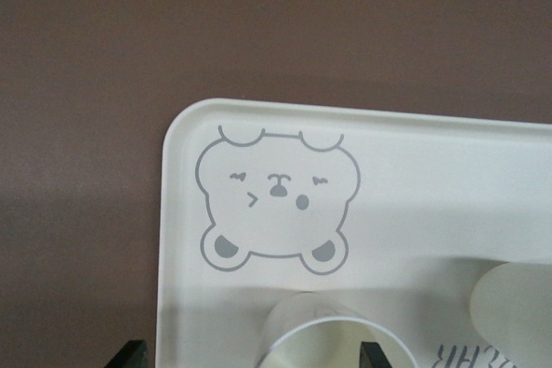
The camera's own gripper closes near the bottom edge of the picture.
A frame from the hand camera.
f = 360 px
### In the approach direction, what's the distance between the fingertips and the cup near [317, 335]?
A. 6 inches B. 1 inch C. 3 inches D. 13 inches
C

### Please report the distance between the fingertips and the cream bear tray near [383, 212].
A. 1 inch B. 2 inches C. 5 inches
C

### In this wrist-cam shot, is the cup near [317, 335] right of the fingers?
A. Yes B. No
A

